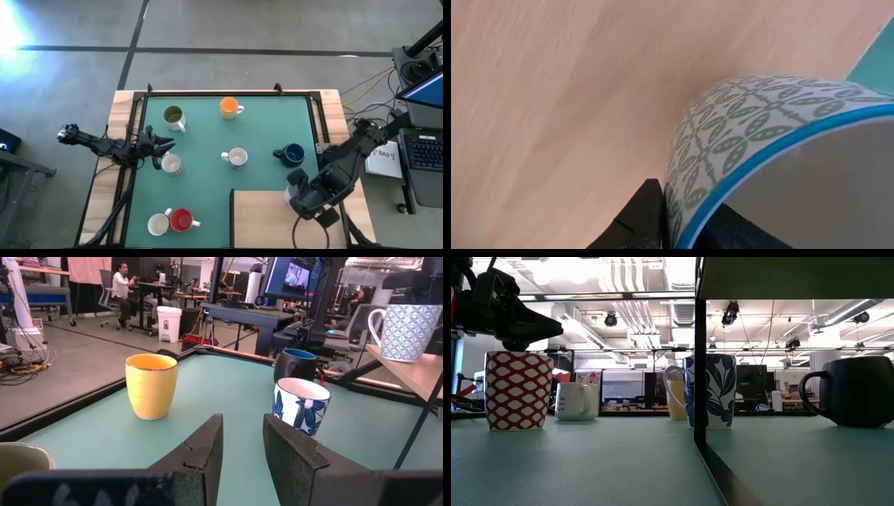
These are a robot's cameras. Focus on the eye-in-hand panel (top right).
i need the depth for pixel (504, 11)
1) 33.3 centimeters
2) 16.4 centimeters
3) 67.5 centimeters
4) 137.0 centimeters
2

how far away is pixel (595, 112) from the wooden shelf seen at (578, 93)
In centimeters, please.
1.4 centimeters

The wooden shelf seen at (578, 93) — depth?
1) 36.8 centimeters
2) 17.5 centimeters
2

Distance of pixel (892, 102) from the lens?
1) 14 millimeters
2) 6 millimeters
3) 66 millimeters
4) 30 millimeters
3

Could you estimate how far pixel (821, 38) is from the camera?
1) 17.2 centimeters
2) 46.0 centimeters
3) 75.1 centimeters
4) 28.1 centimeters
1

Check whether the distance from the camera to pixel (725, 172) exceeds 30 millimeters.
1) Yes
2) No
1

